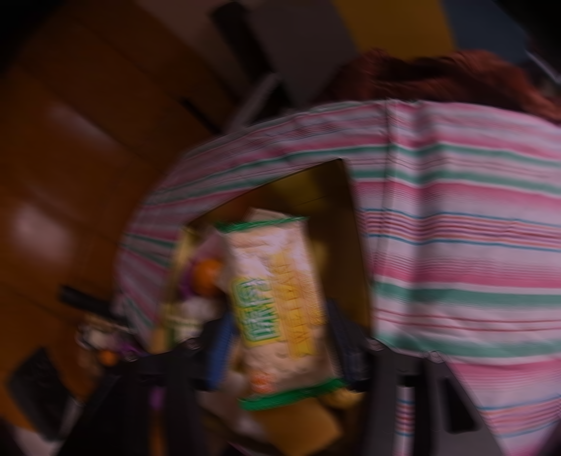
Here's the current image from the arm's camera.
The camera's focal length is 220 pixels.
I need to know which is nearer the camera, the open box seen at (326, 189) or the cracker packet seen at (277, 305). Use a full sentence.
Comparing the open box seen at (326, 189) with the cracker packet seen at (277, 305), the nearer to the camera is the cracker packet.
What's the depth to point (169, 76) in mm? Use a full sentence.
The distance between the lens and point (169, 76) is 776mm.
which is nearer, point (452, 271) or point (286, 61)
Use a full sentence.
Looking at point (452, 271) and point (286, 61), the camera sits closer to point (452, 271).
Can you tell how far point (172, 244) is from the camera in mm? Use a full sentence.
The distance between the camera and point (172, 244) comes out to 447mm.
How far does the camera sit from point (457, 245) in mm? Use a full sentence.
Along the camera's viewing axis, point (457, 245) is 152mm out.
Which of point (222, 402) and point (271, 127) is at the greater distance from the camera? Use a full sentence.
In this photo, of point (222, 402) and point (271, 127), the more distant one is point (271, 127).
